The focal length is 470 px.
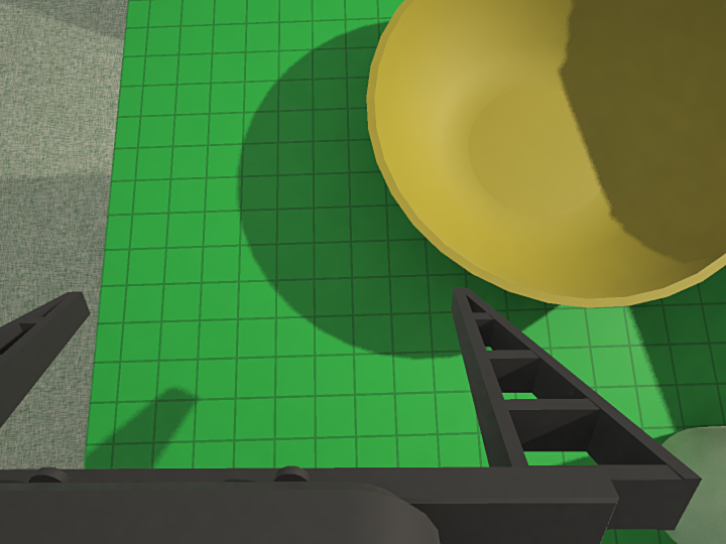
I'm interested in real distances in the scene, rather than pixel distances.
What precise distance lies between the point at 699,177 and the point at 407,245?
0.12 m

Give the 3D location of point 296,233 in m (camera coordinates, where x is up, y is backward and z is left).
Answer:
(0.017, -0.207, 0.029)

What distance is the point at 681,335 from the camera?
194mm

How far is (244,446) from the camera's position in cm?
18.7

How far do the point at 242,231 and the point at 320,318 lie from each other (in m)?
0.05

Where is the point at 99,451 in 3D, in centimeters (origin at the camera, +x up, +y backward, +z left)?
(-7.2, -18.8, 10.5)

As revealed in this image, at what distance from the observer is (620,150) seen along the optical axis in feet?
0.68

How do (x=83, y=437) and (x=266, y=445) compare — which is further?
(x=83, y=437)

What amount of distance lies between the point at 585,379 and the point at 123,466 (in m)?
0.19

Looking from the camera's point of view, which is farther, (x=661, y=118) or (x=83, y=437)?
(x=83, y=437)

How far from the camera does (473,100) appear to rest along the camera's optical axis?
0.704ft

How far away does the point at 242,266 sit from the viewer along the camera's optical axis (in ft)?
0.67

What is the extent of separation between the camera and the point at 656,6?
19.5 cm

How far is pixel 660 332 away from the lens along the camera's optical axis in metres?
0.19

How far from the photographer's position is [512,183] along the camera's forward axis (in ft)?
0.67

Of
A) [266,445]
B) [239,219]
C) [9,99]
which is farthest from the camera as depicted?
[9,99]

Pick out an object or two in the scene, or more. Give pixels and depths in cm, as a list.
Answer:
- bowl (559,141): 21.0 cm

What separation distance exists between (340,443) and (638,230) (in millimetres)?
148
